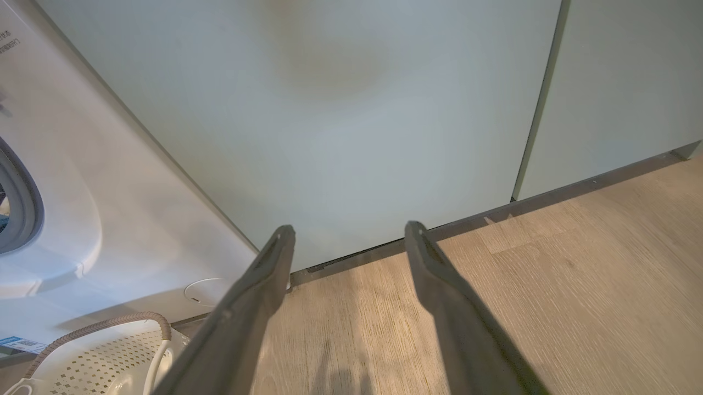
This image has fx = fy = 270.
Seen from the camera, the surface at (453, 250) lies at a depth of 52.1 centimetres.
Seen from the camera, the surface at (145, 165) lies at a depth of 27.3 centimetres.
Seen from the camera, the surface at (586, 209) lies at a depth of 51.4 centimetres.
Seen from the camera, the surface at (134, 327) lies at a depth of 42.6 centimetres.
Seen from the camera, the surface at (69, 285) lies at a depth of 38.3 centimetres.
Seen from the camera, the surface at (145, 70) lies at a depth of 21.3 centimetres.
